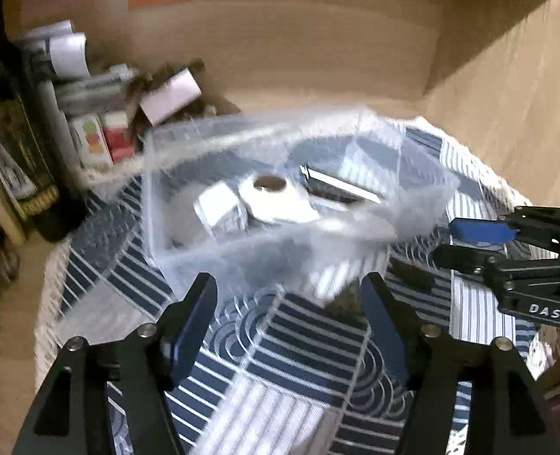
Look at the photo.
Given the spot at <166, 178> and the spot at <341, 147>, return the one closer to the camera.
the spot at <166, 178>

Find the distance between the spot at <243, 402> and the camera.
5.8 inches

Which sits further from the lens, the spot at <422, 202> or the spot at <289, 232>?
the spot at <422, 202>

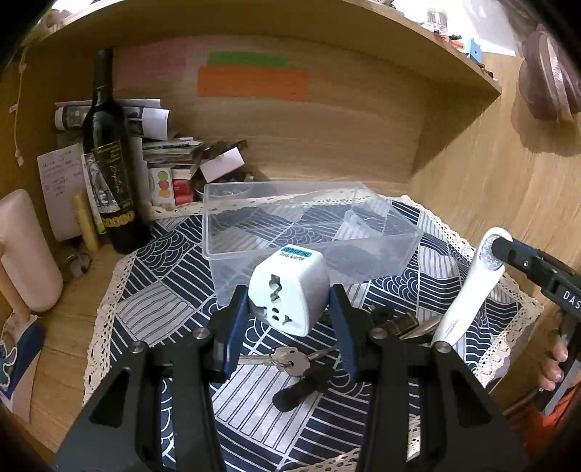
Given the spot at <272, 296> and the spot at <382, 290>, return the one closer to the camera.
the spot at <272, 296>

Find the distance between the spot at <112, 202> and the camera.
8.6 inches

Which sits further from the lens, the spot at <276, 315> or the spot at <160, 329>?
the spot at <160, 329>

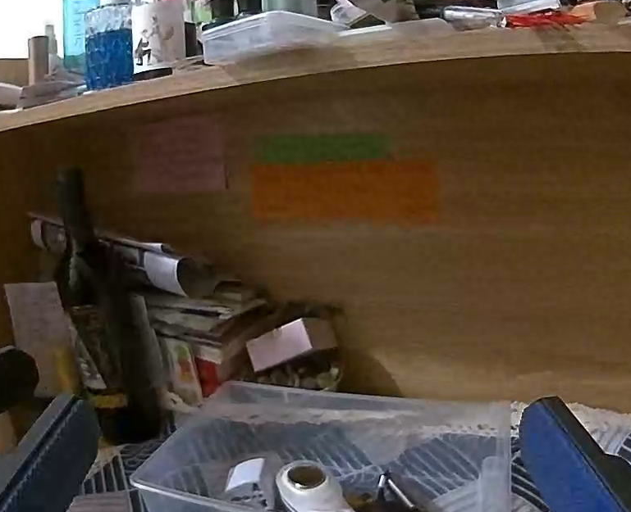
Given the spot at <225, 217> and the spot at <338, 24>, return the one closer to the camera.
the spot at <338, 24>

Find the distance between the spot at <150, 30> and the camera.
13.7 inches

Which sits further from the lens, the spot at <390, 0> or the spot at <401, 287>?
the spot at <401, 287>

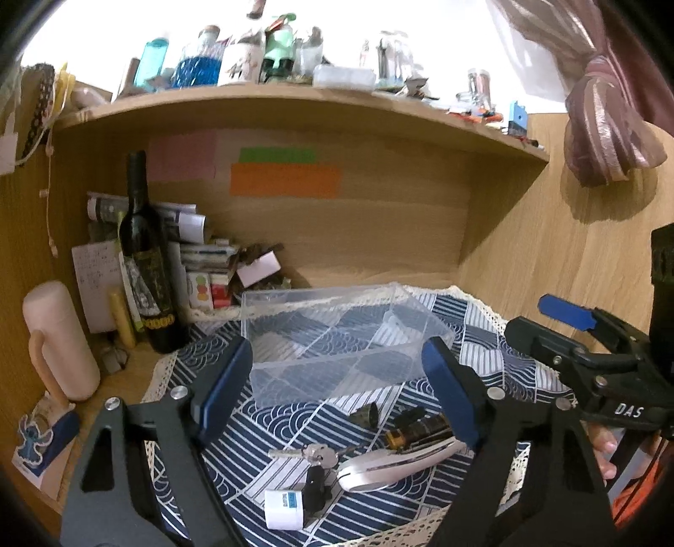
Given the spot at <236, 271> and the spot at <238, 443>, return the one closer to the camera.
the spot at <238, 443>

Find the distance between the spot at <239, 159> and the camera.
16.2 inches

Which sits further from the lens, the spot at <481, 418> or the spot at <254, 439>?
the spot at <254, 439>

